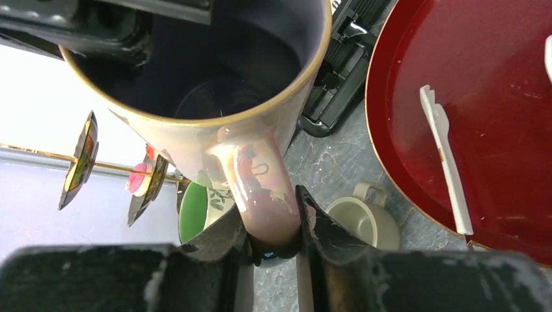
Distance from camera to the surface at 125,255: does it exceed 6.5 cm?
no
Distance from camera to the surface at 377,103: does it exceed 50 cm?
no
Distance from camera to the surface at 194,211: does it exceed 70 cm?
no
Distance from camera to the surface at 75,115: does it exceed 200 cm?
no
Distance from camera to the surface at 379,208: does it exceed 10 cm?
yes
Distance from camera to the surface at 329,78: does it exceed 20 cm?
yes
